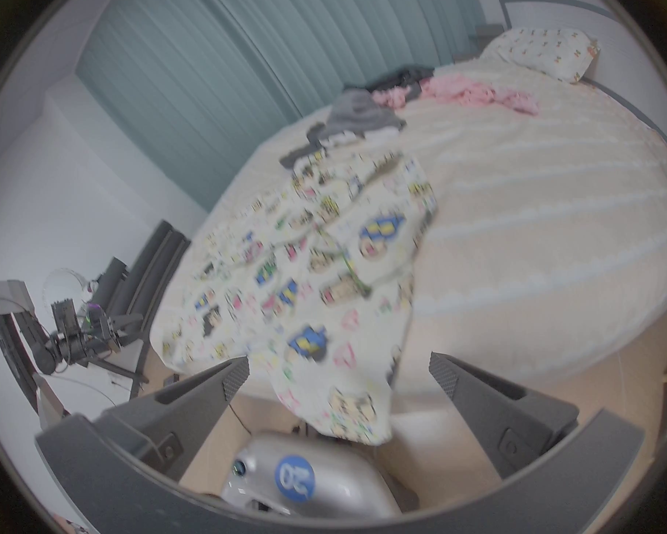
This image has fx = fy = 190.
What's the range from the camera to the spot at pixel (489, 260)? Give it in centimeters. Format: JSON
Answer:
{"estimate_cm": 16}
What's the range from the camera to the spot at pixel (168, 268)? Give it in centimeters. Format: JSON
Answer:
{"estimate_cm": 158}
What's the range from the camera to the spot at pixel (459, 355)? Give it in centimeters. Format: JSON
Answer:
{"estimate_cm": 14}
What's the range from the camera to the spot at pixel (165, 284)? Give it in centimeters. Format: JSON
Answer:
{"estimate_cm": 150}
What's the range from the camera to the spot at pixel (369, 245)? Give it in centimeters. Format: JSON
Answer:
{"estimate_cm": 21}
